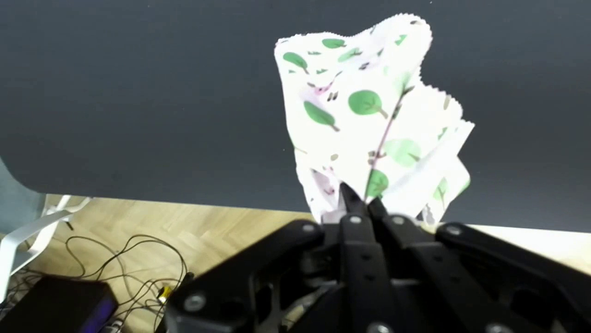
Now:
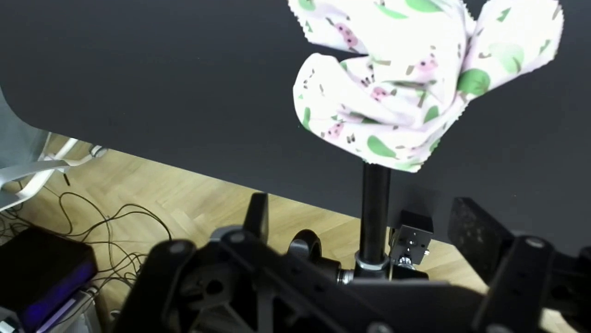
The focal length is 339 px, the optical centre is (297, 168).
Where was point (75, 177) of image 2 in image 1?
[77, 221]
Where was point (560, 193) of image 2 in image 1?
[513, 163]
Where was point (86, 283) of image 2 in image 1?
[110, 318]
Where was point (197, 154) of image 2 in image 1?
[198, 189]
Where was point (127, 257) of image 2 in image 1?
[144, 285]
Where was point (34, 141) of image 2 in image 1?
[35, 199]
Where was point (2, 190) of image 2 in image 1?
[17, 251]
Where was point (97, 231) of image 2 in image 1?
[109, 267]
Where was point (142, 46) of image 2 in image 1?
[129, 107]
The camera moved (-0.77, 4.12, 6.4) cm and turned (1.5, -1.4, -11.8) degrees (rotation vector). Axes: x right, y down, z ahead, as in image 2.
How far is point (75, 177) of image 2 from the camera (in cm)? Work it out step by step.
Same point in image 1: (77, 221)
Lens distortion: small
With the camera's turn undone = (77, 221) rotated by (-1.5, 1.4, 11.8) degrees = (81, 184)
Shift in y = 184 - 177 = 7 px, too small to triangulate
Estimated depth ≈ 182.0 cm
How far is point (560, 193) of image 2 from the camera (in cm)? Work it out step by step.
Same point in image 1: (513, 163)
Lens distortion: small
With the camera's turn undone = (513, 163) rotated by (-1.5, 1.4, 11.8) degrees = (521, 218)
Shift in x = 521 - 560 = -39 px
Pixels from centre = 521 - 297 = 224 px
Depth = (focal length × move right - pixels from centre × move ahead) / shift = (339 × (-0.77) - 224 × 6.4) / (-39) = (-261.03 - 1433.6) / (-39) = -1694.63 / (-39) = 43.5 cm
